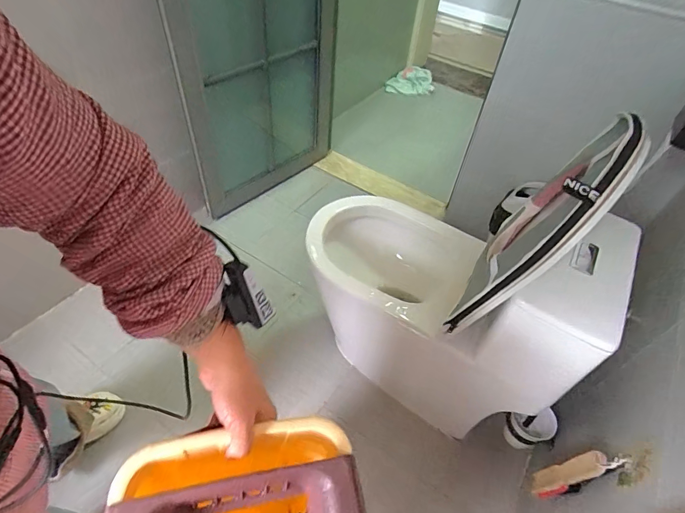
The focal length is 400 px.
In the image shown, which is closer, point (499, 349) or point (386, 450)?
point (499, 349)

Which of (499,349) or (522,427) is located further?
(522,427)

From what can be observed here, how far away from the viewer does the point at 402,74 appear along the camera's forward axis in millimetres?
2325

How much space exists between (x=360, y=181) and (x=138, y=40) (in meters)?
0.980

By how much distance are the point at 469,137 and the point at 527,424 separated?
150.4 centimetres

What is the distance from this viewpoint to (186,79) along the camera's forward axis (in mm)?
1219

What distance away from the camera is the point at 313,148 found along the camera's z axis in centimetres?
190.1

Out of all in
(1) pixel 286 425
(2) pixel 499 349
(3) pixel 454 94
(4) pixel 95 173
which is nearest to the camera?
(4) pixel 95 173

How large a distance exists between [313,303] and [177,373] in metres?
0.470

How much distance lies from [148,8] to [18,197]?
1.086 metres

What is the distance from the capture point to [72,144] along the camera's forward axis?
0.265 m

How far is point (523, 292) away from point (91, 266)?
63.2 cm

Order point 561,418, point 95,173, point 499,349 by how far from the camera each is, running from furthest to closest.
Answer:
point 561,418
point 499,349
point 95,173

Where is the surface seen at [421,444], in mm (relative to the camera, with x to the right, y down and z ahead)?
(211, 504, 1068)

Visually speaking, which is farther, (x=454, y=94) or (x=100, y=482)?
(x=454, y=94)

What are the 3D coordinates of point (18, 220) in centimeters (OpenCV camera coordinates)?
(-22.8, -2.5, 28.0)

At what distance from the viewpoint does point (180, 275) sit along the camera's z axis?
1.097 feet

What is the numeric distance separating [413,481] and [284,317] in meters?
0.603

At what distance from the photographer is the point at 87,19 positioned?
1056mm

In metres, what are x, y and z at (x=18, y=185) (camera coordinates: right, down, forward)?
(-0.201, -0.044, 0.247)

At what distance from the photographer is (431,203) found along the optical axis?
174.2cm

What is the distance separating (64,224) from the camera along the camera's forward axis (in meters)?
0.292

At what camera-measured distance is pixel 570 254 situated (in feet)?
2.357
